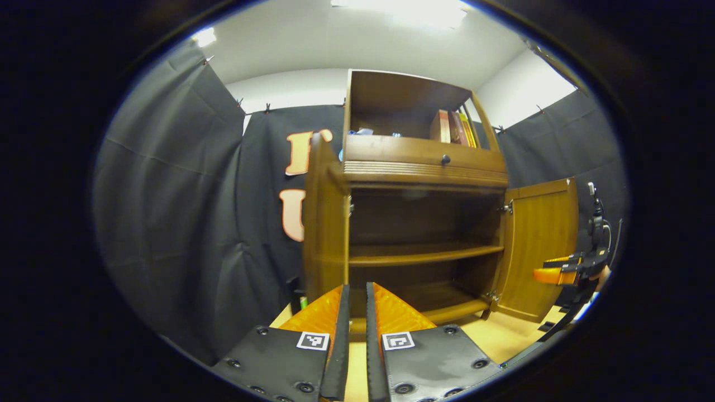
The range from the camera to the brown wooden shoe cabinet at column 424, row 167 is 0.466 metres.
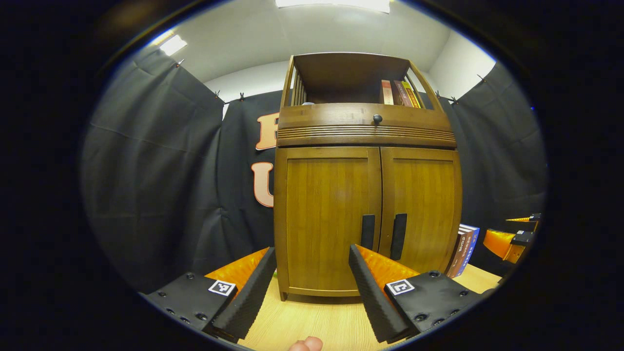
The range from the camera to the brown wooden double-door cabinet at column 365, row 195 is 0.376 metres.
